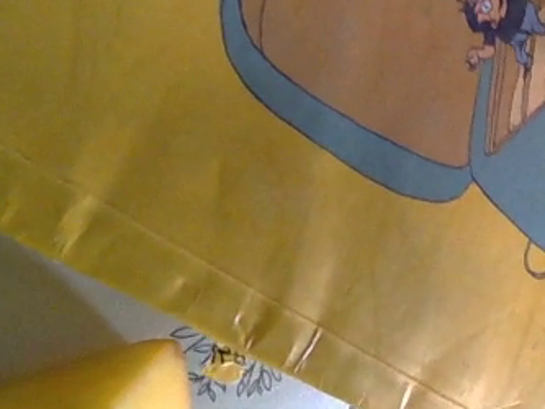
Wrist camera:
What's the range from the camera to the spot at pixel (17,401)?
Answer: 80 millimeters.
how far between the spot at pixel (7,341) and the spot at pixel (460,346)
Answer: 69 millimeters.
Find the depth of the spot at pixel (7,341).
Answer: 89 millimeters.
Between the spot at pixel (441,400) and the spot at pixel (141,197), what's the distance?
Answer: 63 millimeters.
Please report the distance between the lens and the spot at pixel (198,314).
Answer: 88 millimeters.
